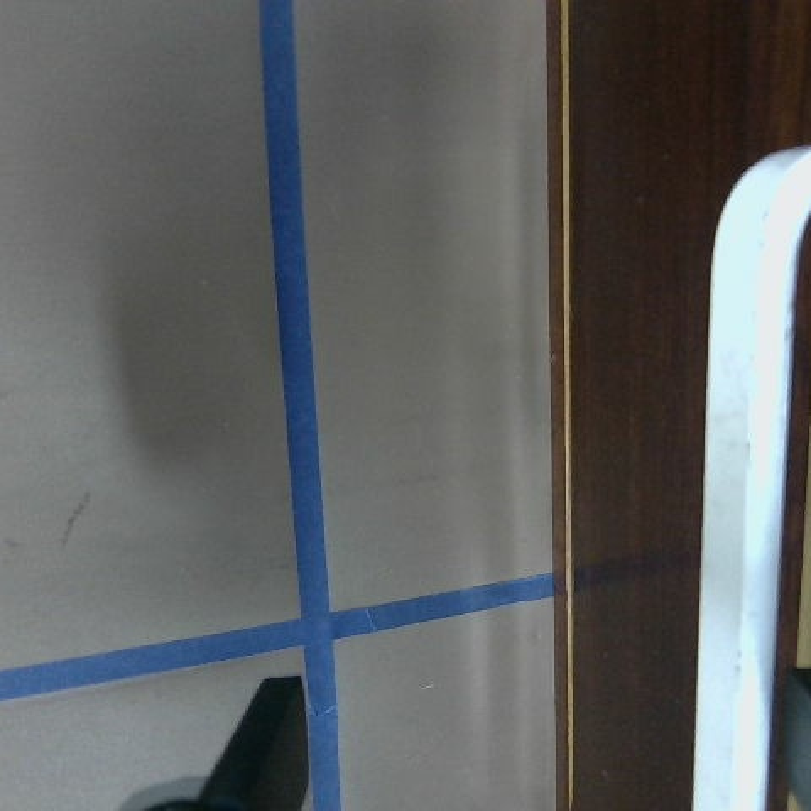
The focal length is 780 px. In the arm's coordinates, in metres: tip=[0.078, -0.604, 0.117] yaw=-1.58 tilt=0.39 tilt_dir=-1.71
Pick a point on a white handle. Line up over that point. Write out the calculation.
White handle: at (771, 201)
Where the gripper would land: (381, 521)
Error right in the picture ≈ 0.023 m
Error up in the picture ≈ 0.094 m
Picture right, in the arm's axes = (cos(yaw), sin(yaw)) = (cos(-1.58), sin(-1.58)) = (-0.009, -1.000)
Picture up, in the arm's axes = (-sin(yaw), cos(yaw)) = (1.000, -0.009)
Move = error right × picture right + error up × picture up = 0.023 × (-0.009, -1.000) + 0.094 × (1.000, -0.009) = (0.094, -0.024) m
Target = tip + move = (0.078, -0.604) + (0.094, -0.024) = (0.172, -0.628) m
Length of the move = √(0.094² + (-0.024)²) = 0.097 m
Lined up already (within 0.02 m)? 0.097 ≥ 0.02, so no
